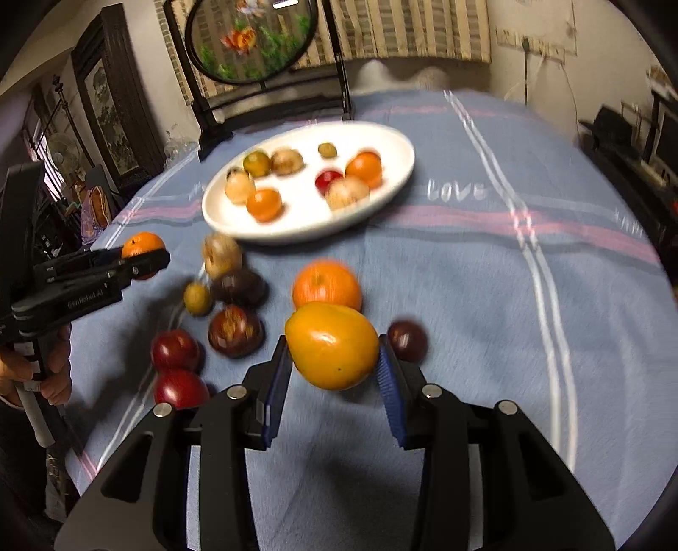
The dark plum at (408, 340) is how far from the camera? 13.7 centimetres or so.
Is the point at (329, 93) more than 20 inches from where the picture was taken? Yes
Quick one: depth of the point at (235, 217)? About 28.2 centimetres from the camera.
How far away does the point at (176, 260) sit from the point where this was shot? Estimated at 26.7 centimetres.
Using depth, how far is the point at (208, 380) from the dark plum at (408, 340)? I'd say 14.3 centimetres.
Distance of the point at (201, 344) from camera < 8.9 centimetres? No
